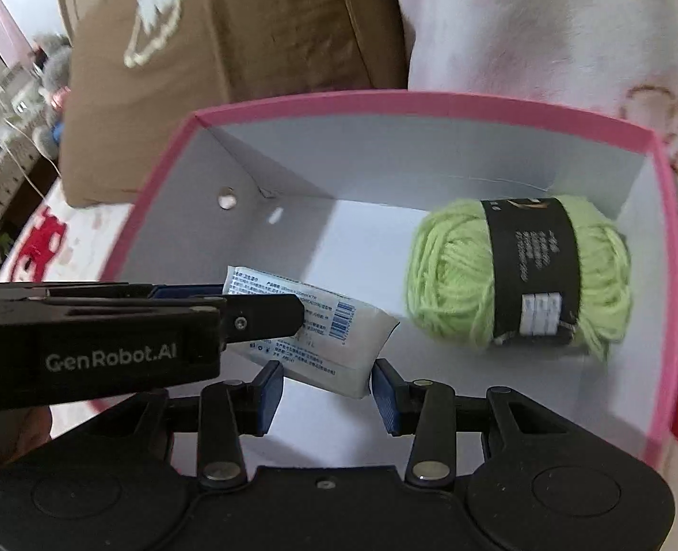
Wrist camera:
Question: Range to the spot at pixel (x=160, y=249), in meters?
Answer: 0.224 m.

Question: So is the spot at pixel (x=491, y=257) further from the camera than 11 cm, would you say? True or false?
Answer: True.

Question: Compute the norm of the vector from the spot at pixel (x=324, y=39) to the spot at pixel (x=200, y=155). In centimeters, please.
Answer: 12.0 cm.

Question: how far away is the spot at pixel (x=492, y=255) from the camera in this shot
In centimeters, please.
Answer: 14.1 cm.

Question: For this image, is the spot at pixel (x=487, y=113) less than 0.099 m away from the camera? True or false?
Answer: False.

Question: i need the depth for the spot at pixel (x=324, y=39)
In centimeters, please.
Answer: 18.3 cm.

